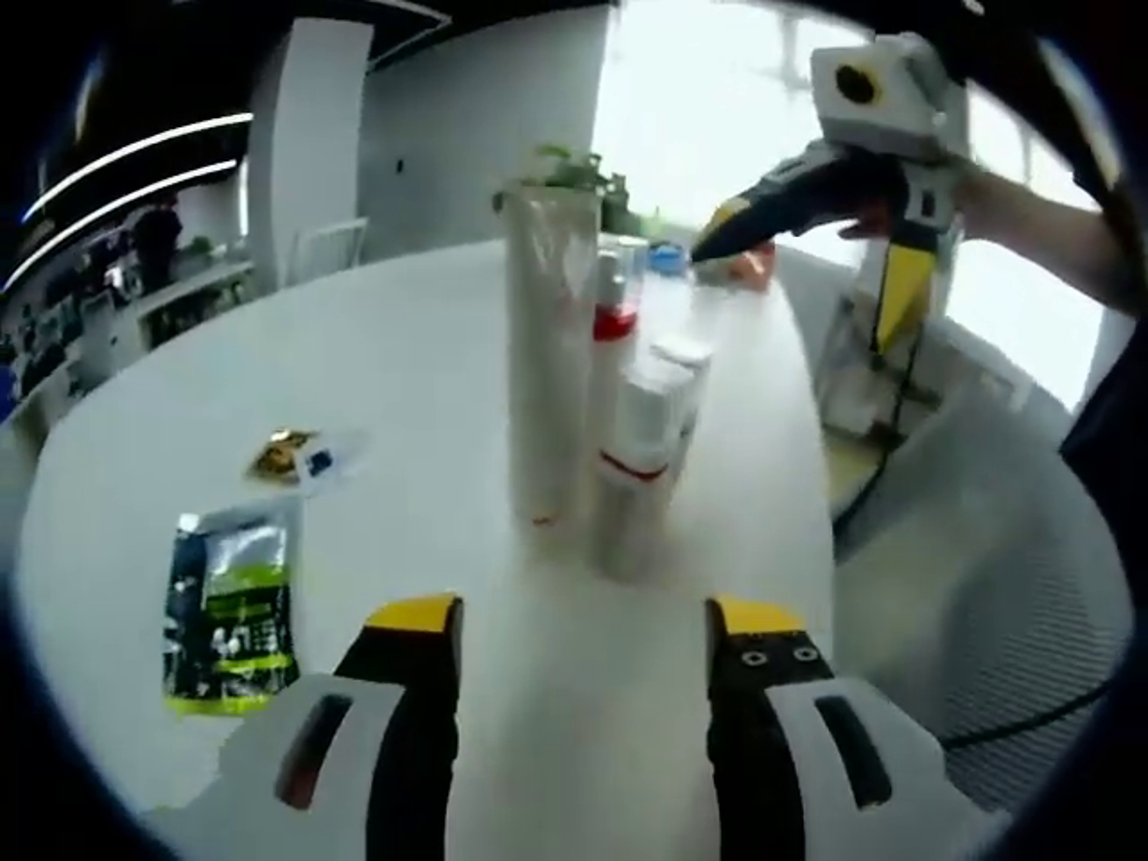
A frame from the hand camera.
Confirm or deny: the white bottle at x=632, y=470 is wider than 20 mm. Answer in JSON.
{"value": true}
Need depth of the white bottle at x=632, y=470 from the camera. (in millimetres) Answer in JSON.
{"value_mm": 163}
